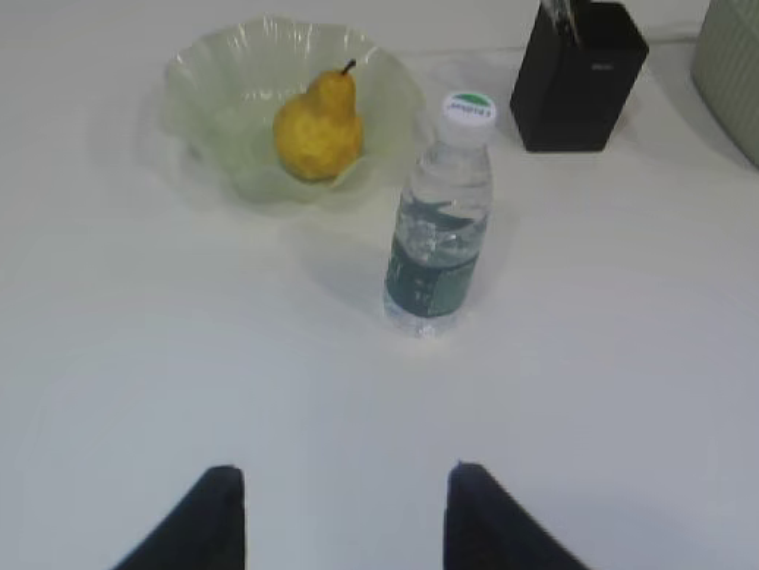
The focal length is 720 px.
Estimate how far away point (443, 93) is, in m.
0.678
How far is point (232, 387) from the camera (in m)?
0.476
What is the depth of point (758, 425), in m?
0.487
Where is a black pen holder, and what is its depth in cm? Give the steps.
Position in the image: (578, 76)
Edge pixels: (523, 61), (627, 95)
Apparent size = sqrt((627 - 523)^2 + (95 - 61)^2) = 109 px
True size ≈ 9.2 cm
Depth = focal length * true size / apparent size = 720 * 9.2 / 109 = 60.8 cm
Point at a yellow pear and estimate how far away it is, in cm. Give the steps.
Position in the image: (320, 128)
Edge pixels: (312, 81), (324, 182)
Apparent size = sqrt((324 - 312)^2 + (182 - 81)^2) = 102 px
True size ≈ 7.5 cm
Depth = focal length * true size / apparent size = 720 * 7.5 / 102 = 52.9 cm
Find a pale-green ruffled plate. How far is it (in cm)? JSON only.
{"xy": [204, 76], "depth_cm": 60.2}
